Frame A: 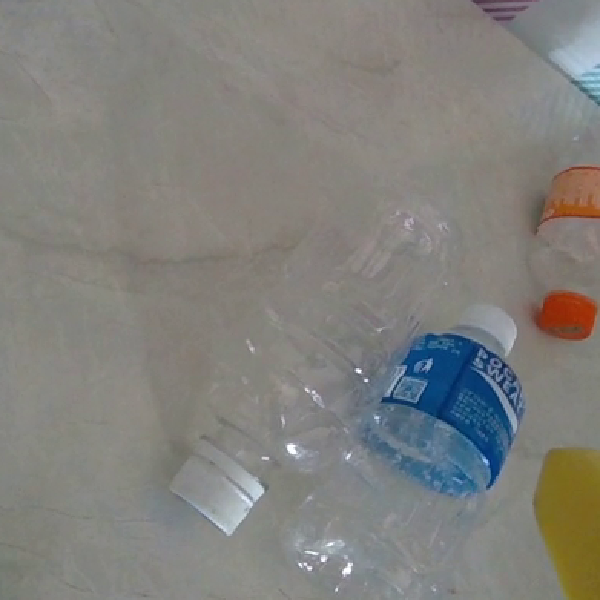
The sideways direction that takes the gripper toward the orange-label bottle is right.
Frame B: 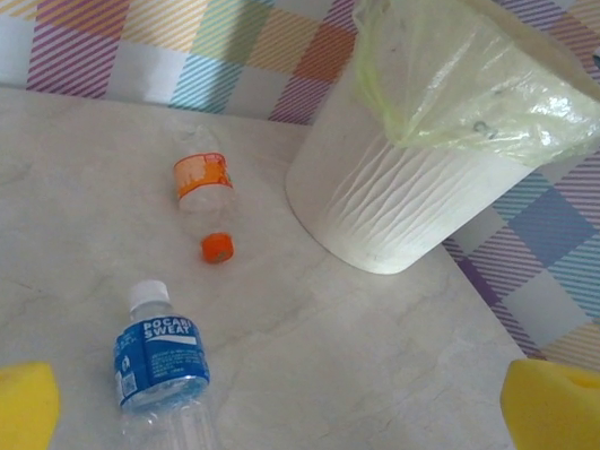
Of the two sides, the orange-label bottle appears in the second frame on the left.
